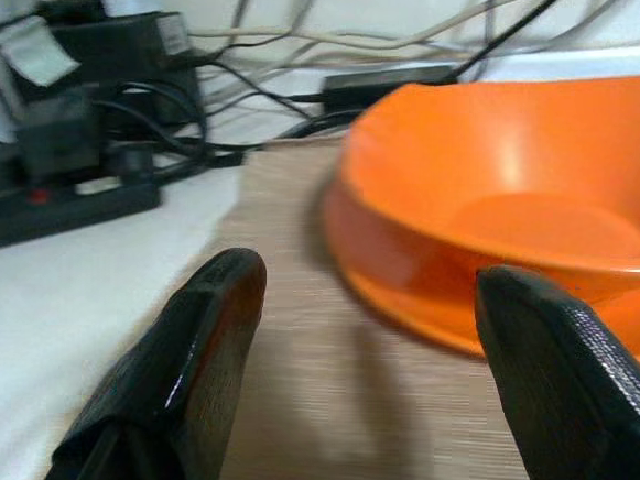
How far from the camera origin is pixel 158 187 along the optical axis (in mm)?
322

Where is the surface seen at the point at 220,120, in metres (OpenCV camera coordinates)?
(-0.101, -0.122, 0.461)

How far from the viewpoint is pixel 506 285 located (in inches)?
3.38

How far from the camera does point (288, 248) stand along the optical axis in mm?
235

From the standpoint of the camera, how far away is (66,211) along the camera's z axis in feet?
0.988

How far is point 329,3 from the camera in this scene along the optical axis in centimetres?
44.5

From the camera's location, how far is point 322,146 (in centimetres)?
33.3

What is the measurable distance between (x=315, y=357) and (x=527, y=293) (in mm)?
105

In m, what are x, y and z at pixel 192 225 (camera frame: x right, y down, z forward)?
(-0.082, -0.009, 0.291)

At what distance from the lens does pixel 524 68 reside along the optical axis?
1.409 ft

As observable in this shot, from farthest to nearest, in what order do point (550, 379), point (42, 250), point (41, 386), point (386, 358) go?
point (42, 250) → point (41, 386) → point (386, 358) → point (550, 379)

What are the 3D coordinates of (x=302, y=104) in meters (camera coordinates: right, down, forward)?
(-0.018, -0.140, 0.461)

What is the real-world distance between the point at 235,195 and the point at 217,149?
9.4cm

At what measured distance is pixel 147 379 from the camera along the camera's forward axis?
0.062m

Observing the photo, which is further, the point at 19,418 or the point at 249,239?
the point at 249,239

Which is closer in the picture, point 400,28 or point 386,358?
point 386,358

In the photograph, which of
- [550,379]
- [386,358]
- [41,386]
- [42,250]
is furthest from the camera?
[42,250]

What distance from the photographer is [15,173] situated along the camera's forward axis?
301 mm

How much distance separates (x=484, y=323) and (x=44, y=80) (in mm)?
432

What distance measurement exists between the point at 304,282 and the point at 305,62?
338 millimetres

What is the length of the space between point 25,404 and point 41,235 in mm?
156

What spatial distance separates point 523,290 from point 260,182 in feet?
0.820

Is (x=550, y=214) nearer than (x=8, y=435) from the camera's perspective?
No
